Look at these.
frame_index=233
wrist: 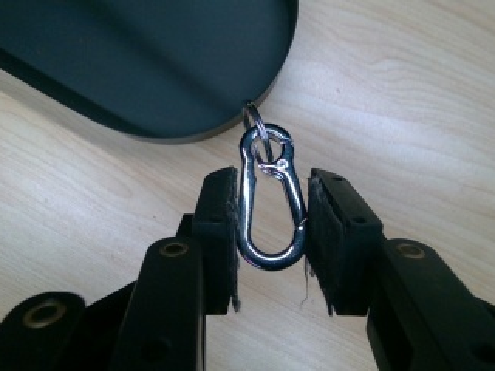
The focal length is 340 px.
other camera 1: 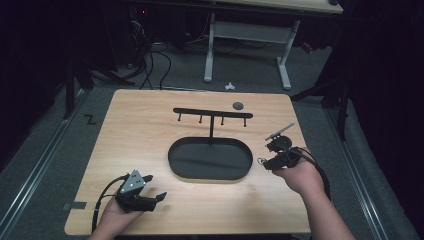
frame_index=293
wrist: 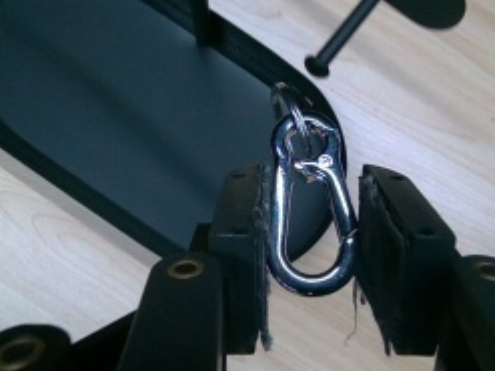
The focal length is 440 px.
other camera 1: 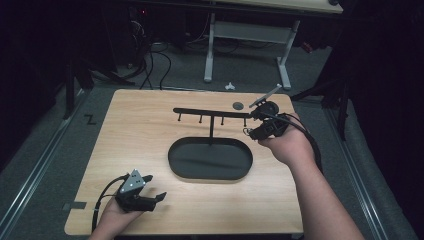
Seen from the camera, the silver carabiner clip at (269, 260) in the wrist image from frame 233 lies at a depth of 3.7 inches.
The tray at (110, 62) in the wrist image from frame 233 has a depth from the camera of 8.3 inches.
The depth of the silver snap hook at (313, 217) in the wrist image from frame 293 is 12.2 inches.
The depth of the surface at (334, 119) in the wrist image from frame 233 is 8.5 inches.
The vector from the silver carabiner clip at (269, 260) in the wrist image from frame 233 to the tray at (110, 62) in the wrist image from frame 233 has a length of 7.0 inches.
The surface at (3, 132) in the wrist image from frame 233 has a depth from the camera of 8.3 inches.
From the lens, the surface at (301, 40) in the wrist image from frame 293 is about 13.1 inches away.
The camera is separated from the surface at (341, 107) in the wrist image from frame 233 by 8.5 inches.
